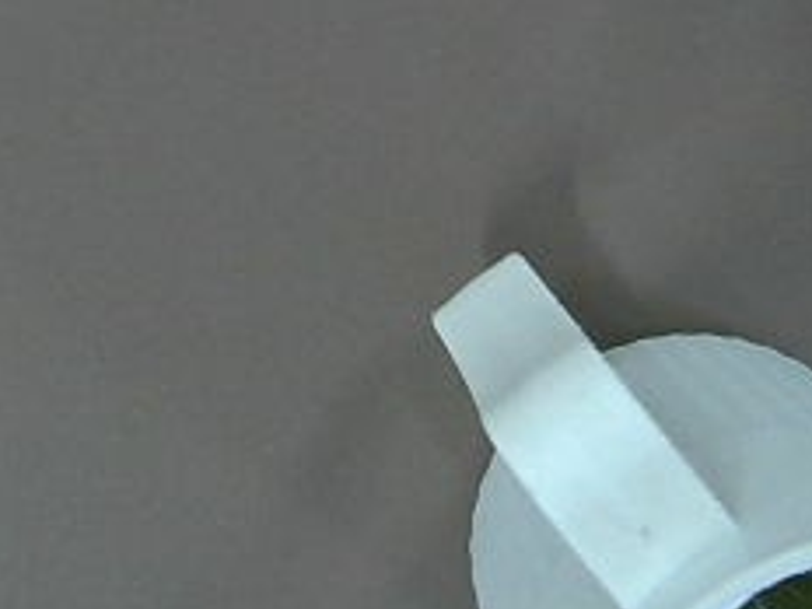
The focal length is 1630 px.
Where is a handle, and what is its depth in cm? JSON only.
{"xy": [589, 453], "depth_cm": 20.6}
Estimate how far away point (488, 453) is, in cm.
29.2
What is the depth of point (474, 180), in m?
0.285
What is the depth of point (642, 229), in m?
0.287
